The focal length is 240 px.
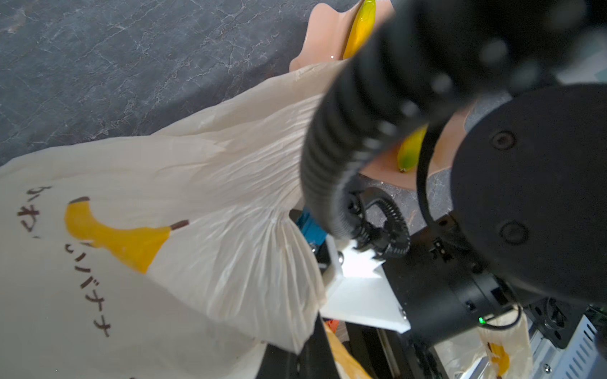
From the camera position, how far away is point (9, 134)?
24.6 centimetres

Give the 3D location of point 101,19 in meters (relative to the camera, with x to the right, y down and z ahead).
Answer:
(-0.264, -0.208, 0.292)

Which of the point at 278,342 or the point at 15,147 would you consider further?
the point at 15,147

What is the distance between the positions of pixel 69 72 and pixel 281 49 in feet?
0.872

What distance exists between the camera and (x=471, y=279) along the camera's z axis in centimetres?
14.0

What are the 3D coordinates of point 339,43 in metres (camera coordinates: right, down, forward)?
(0.050, -0.190, 0.327)

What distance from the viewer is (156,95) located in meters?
0.290

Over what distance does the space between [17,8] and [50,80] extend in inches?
4.09

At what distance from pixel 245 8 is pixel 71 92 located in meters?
0.250

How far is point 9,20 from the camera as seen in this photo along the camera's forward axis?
0.266 meters

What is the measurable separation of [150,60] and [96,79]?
0.214 feet

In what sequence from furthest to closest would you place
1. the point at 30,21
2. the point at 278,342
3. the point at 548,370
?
the point at 548,370 > the point at 30,21 > the point at 278,342

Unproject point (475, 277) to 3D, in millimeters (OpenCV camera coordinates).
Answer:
(94, 45, 139)

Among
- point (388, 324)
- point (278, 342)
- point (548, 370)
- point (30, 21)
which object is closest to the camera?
point (278, 342)

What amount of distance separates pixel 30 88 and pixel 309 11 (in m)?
0.376

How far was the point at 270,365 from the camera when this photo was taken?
0.216 ft

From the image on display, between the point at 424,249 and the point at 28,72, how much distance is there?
1.442ft

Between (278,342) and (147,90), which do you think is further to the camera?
(147,90)

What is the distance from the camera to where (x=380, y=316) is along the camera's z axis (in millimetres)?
135

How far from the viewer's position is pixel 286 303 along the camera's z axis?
0.088 meters

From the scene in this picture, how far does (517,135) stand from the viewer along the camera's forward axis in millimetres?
79

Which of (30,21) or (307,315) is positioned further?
(30,21)

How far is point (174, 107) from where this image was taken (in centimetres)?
29.2
